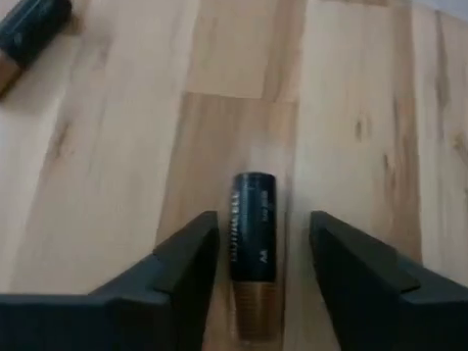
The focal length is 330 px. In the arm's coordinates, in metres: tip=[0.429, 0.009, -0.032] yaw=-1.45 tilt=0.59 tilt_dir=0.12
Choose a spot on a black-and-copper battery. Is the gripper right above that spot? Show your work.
Black-and-copper battery: pixel (253, 186)
Spot straight below the gripper: (268, 227)
Gap right in the image ≈ -0.005 m
Gap up in the image ≈ 0.009 m
Image right, in the arm's axes = (cos(yaw), sin(yaw)) = (cos(-1.45), sin(-1.45)) = (0.121, -0.993)
Image up, in the arm's axes = (-sin(yaw), cos(yaw)) = (0.993, 0.121)
Move = gap right × image right + gap up × image up = -0.005 × (0.121, -0.993) + 0.009 × (0.993, 0.121) = (0.008, 0.006) m
Target = tip + move = (0.429, 0.009) + (0.008, 0.006) = (0.437, 0.015) m
Distance to move = √(0.008² + 0.006²) = 0.010 m
Lined up (within 0.02 m)? 0.010 < 0.02, so yes
